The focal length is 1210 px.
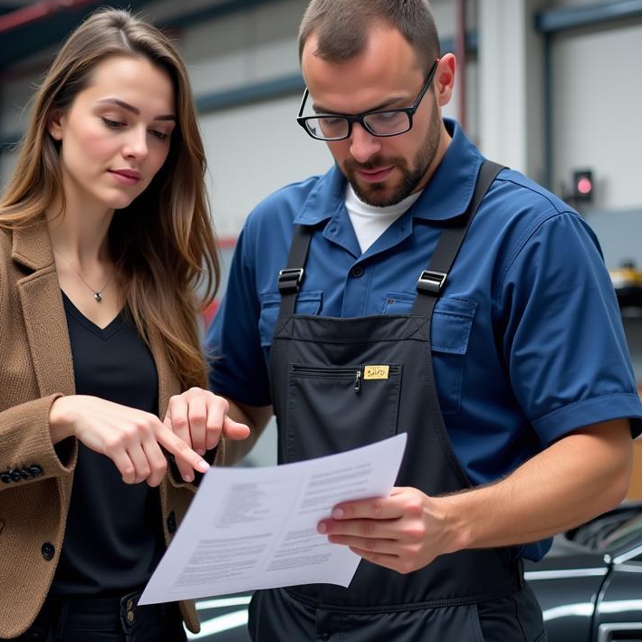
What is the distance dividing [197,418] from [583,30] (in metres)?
6.91

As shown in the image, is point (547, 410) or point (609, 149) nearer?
point (547, 410)

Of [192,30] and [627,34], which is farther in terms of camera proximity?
[192,30]

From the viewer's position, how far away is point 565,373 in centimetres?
153

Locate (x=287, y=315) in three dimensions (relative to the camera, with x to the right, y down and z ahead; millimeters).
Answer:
(-48, -8, 1727)

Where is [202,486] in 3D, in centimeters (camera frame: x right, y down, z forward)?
(-12, 17, 123)

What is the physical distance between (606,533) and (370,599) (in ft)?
4.69

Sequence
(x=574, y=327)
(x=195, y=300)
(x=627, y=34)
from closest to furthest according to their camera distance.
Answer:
1. (x=574, y=327)
2. (x=195, y=300)
3. (x=627, y=34)

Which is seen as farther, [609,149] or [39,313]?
[609,149]

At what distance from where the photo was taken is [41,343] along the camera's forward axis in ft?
5.34

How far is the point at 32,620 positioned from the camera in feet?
5.01

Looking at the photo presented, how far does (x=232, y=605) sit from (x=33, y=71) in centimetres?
1184

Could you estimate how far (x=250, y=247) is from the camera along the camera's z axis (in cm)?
190

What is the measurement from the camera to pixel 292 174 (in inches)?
397

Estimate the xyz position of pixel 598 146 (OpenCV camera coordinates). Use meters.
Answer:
(1.78, -1.12, 7.87)

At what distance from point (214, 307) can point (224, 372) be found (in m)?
2.48

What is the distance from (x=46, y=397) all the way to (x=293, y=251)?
45cm

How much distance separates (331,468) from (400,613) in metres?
0.40

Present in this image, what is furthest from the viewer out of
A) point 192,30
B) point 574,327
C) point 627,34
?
point 192,30

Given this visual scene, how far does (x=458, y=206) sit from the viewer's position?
165 centimetres

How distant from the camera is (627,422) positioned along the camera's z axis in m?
1.56

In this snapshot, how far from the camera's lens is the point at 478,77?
8443 mm

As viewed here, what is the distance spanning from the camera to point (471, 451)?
1583 mm
